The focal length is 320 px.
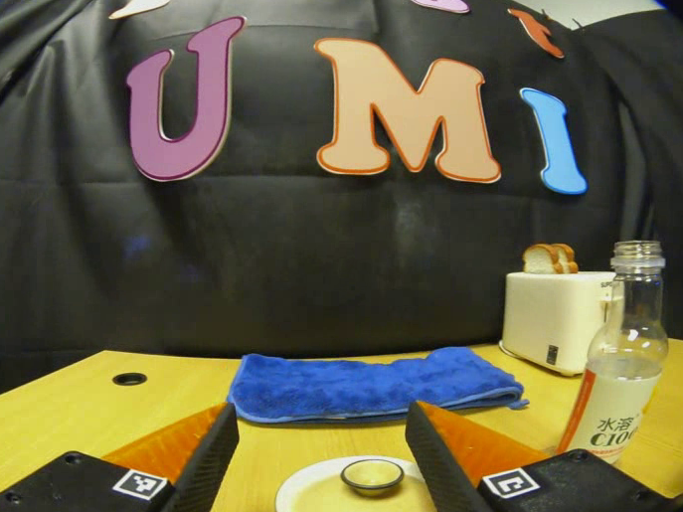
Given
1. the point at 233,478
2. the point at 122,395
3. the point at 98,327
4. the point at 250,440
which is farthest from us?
the point at 98,327

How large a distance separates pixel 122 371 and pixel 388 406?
1.355 ft

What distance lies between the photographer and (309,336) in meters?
0.52

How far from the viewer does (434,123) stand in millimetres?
511

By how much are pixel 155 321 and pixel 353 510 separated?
1.687 feet

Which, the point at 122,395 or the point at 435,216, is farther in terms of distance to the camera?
the point at 435,216

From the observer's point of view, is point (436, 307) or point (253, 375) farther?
point (436, 307)

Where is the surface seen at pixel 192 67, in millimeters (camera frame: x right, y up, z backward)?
(-260, 397, -435)

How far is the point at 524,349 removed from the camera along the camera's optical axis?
1.488 feet

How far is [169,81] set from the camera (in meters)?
0.43

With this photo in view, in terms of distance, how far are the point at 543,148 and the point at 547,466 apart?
2.354 ft

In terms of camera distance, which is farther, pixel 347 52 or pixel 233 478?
pixel 347 52

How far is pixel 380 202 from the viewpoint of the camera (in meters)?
0.51

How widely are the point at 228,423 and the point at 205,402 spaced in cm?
26.3

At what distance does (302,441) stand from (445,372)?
194mm

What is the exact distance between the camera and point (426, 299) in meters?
0.53

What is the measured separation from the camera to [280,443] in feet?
0.80

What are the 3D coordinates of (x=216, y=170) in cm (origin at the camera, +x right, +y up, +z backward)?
(-20.2, 16.2, -47.6)

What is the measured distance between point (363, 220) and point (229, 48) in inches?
14.87

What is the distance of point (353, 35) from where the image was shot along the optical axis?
1.625 ft

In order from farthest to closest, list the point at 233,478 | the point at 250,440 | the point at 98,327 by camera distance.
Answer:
the point at 98,327 → the point at 250,440 → the point at 233,478

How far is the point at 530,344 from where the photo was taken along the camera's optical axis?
1.435 feet

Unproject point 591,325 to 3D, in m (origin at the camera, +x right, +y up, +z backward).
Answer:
(0.348, -0.101, -0.330)
